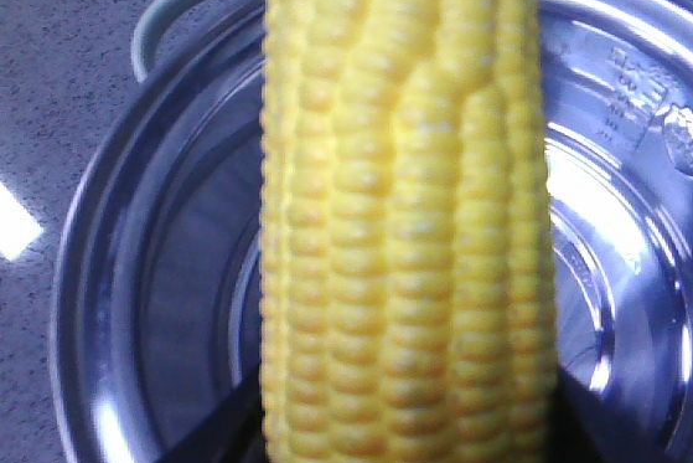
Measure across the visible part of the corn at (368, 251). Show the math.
True size ≈ 4.2 cm
Endpoints: (263, 251), (549, 251)
Apparent size = 549 - 263 = 286 px
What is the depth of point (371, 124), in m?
0.080
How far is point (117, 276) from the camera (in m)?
0.188
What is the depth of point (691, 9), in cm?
20.9
